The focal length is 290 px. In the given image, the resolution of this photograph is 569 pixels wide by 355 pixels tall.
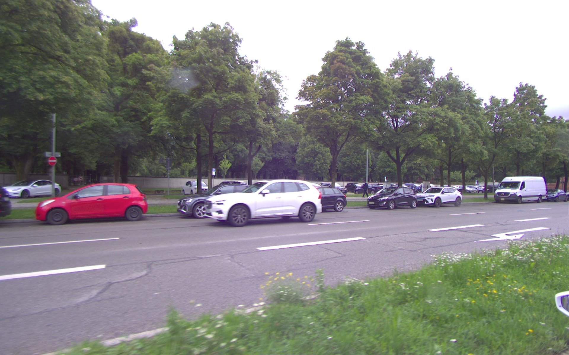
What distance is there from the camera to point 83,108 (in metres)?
14.2

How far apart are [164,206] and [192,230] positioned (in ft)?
24.4

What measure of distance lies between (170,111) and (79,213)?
6.06 m

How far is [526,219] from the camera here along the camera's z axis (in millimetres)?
12166

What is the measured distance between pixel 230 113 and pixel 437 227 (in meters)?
9.71

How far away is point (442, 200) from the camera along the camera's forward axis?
21853mm

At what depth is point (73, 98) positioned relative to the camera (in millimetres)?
11893

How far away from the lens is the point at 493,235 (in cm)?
803

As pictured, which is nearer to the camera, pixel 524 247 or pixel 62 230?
pixel 524 247

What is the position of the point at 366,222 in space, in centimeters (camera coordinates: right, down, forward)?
(295, 152, 1076)

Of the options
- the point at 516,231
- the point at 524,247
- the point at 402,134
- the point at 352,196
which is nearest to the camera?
the point at 524,247

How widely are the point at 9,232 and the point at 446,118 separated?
23.6 metres

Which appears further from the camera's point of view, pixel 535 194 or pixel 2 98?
pixel 535 194

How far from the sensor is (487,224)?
1041 cm

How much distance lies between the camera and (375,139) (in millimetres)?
25289

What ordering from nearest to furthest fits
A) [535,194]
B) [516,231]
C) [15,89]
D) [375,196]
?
[516,231], [15,89], [375,196], [535,194]

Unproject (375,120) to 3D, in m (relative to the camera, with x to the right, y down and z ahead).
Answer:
(5.93, -3.77, 19.43)

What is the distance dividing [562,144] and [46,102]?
50.3 metres

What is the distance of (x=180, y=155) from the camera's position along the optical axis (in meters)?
38.8

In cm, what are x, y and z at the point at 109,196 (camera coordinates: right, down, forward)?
(-691, 62, 1137)

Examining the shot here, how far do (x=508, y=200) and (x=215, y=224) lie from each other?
97.5 ft

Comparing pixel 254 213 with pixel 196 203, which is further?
pixel 196 203

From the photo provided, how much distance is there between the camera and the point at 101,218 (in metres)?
12.0
